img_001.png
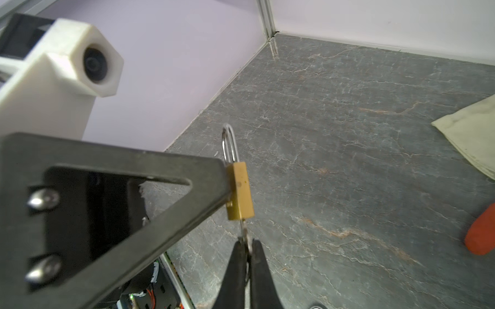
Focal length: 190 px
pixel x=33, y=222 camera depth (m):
0.062
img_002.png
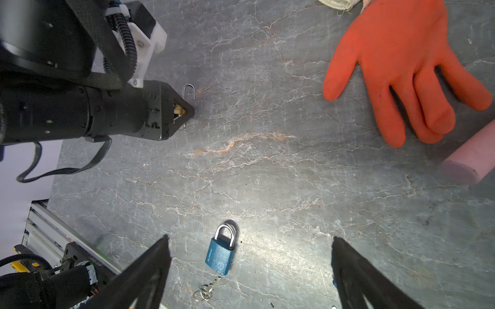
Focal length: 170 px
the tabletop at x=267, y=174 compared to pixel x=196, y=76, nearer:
tabletop at x=267, y=174
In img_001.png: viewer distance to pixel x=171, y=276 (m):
0.393
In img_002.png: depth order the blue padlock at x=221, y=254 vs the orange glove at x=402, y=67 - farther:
blue padlock
